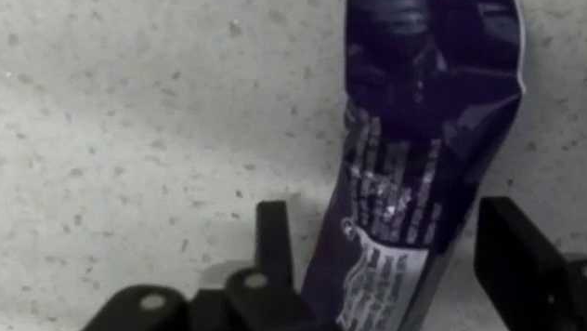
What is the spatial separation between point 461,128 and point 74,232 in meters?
0.11

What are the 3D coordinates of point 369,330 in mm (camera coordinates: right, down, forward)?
(19, 42, 173)

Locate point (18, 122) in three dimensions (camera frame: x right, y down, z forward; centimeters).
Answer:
(-7.1, -1.1, 17.2)

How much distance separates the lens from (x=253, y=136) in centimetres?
17.5

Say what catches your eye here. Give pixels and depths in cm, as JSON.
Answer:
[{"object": "purple-wrapped snack bar", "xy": [420, 111], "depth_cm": 15.0}]

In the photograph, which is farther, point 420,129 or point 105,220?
point 105,220

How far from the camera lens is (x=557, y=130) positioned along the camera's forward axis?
0.17m

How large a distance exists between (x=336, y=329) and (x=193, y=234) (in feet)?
0.31

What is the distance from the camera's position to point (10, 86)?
166mm

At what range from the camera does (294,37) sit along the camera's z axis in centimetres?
16.1

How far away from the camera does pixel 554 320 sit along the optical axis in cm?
13.1

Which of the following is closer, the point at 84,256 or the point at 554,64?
the point at 554,64

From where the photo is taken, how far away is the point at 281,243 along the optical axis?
0.472 ft

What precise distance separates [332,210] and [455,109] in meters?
0.04

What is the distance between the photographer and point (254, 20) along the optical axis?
0.519 ft

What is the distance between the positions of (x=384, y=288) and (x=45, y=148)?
0.09 meters

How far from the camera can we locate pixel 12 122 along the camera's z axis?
0.563 feet

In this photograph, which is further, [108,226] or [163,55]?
[108,226]
